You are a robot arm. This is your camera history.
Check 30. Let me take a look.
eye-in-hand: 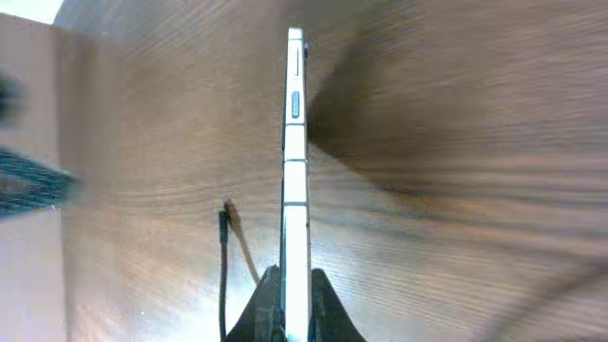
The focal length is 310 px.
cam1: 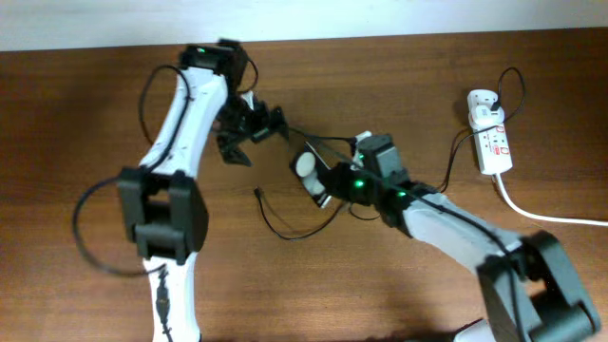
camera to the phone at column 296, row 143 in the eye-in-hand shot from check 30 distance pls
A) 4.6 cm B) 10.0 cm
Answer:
B
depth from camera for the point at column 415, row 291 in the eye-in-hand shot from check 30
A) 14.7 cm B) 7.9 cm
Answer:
A
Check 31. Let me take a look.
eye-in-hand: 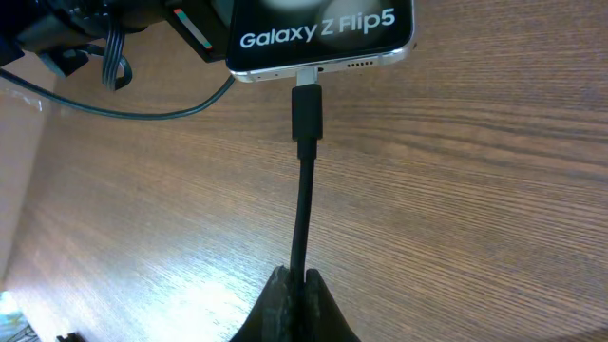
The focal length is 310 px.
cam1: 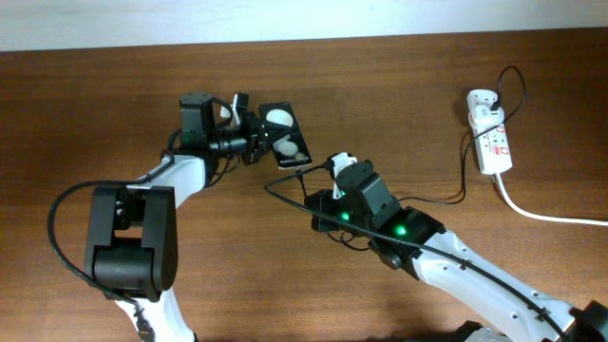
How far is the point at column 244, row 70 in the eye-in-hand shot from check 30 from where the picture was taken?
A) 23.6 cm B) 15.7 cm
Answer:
A
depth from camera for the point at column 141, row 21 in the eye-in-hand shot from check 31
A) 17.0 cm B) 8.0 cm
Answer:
A
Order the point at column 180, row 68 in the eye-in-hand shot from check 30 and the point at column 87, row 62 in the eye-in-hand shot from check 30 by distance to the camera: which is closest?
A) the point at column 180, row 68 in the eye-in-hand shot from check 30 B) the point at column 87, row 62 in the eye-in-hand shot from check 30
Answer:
A
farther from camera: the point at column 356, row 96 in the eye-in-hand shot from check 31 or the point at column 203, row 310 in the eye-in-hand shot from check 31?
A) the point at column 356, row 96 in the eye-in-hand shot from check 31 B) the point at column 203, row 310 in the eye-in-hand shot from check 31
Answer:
B
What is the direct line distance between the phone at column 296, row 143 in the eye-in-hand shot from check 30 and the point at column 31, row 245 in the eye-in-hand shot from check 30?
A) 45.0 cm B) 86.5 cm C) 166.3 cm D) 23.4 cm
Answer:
B
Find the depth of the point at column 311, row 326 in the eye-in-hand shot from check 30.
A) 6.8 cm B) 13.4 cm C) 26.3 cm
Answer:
A
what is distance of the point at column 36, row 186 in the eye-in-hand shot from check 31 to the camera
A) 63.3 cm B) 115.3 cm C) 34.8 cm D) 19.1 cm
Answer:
A
